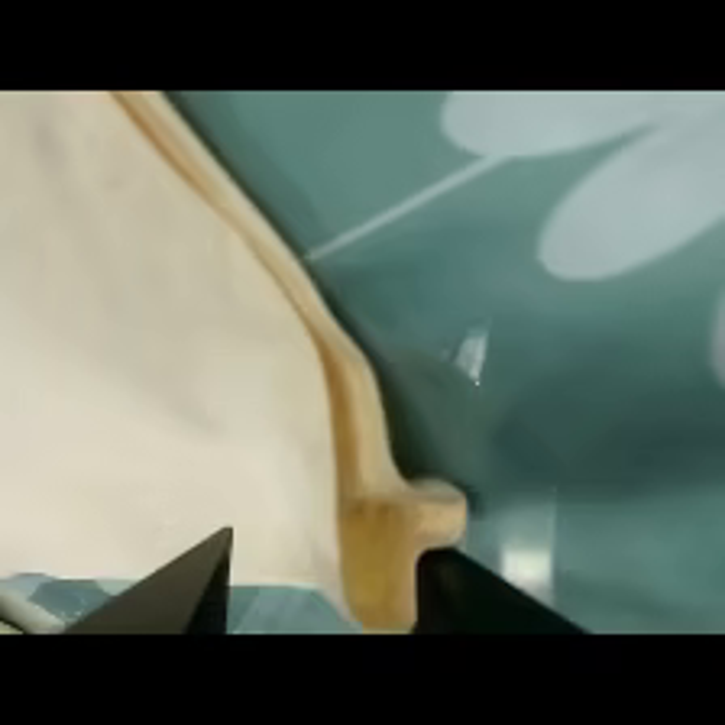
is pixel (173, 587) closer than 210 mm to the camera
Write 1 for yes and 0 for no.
1
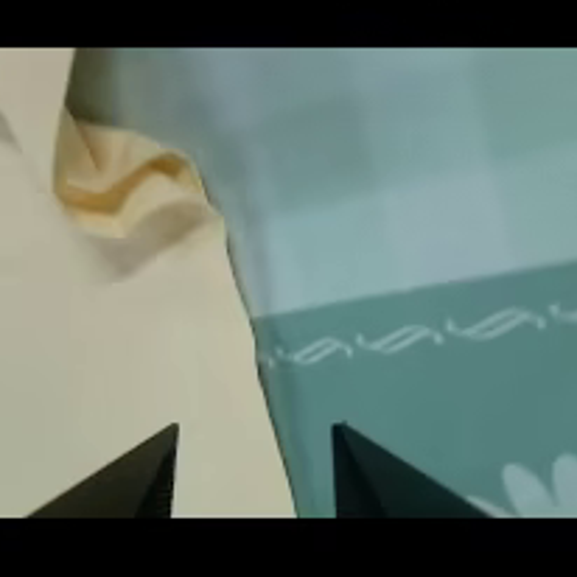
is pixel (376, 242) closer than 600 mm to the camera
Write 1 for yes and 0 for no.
1
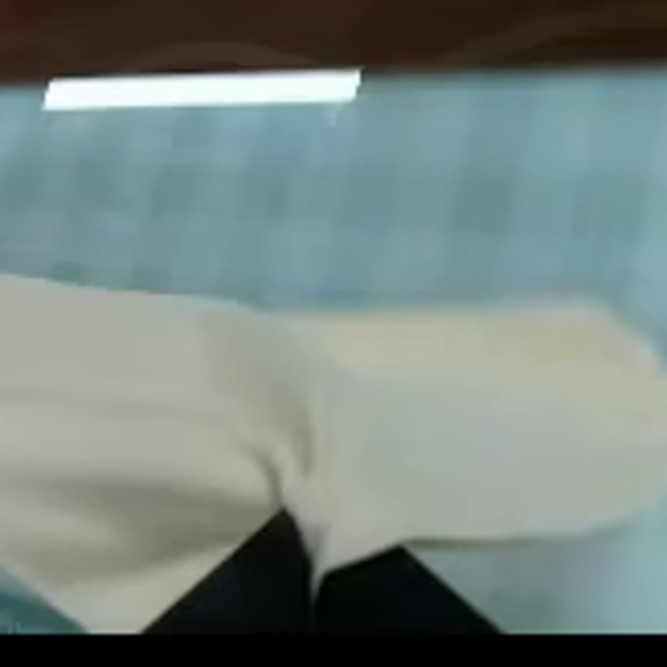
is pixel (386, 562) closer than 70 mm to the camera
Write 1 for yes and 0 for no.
0
